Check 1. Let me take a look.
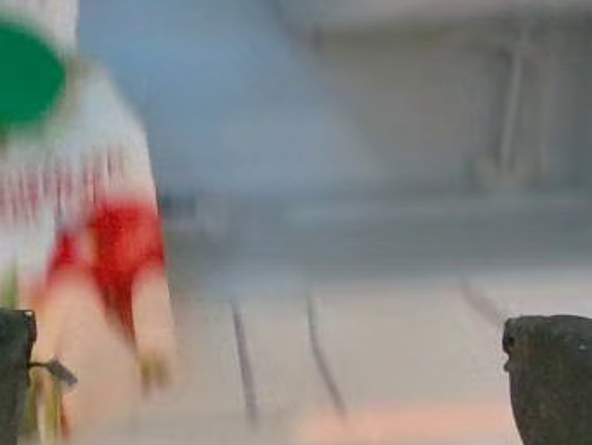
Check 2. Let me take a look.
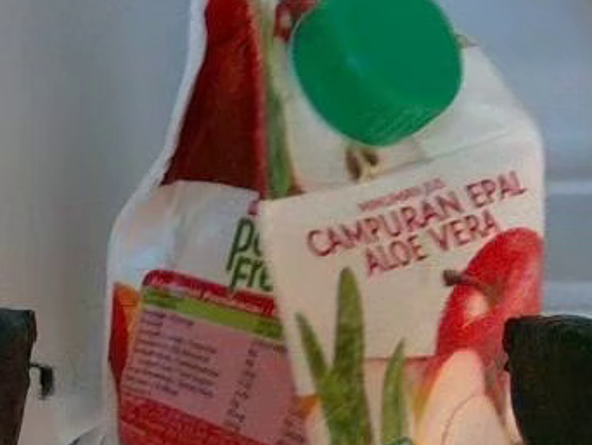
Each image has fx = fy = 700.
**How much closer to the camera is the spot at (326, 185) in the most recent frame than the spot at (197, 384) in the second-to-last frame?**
10.9 centimeters

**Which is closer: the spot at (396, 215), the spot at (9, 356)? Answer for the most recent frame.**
the spot at (9, 356)

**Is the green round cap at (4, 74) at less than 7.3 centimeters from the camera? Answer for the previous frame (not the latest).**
no

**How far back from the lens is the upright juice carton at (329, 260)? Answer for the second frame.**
10.2 centimeters

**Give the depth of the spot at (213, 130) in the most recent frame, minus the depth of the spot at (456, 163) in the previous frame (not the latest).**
-29.4 centimeters

